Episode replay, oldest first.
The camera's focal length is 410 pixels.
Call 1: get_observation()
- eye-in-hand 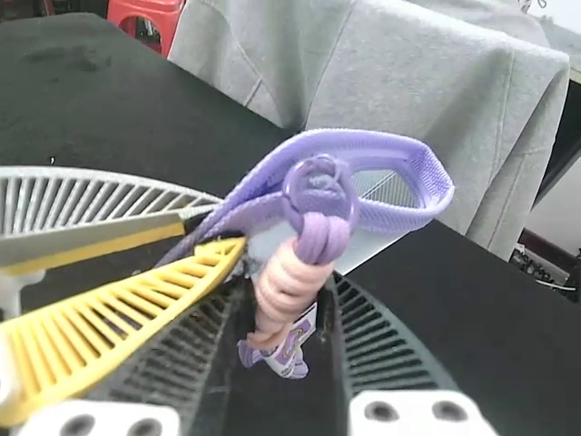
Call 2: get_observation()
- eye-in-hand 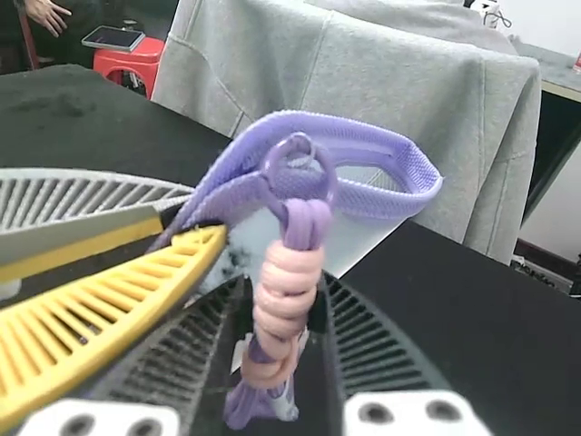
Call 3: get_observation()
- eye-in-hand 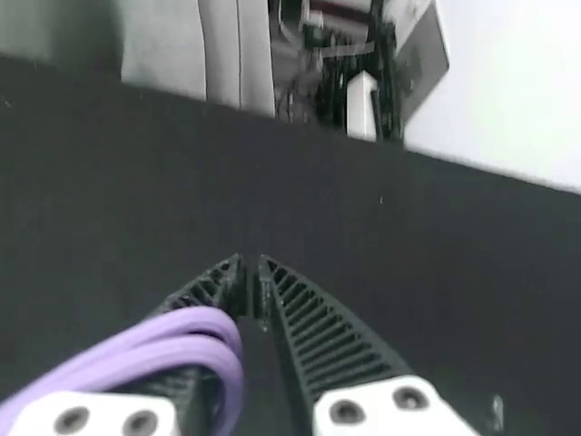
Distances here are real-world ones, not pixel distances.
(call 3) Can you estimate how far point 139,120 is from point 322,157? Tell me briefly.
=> It comes to 12.6 centimeters.
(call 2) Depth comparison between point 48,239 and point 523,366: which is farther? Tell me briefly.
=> Looks like point 523,366.
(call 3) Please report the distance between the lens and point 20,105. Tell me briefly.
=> 26.0 centimeters.
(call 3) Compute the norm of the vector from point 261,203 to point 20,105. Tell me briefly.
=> About 16.4 centimeters.
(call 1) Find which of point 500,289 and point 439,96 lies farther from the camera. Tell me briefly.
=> Farther: point 439,96
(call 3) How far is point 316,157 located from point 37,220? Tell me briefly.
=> Looks like 17.4 centimeters.
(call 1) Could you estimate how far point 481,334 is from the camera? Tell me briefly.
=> Roughly 37.7 centimeters from the viewpoint.
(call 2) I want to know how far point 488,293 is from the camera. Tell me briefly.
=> Looks like 41.0 centimeters.
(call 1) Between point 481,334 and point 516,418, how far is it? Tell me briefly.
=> I get 7.3 centimeters.
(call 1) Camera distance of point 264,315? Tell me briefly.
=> Close to 12.5 centimeters.
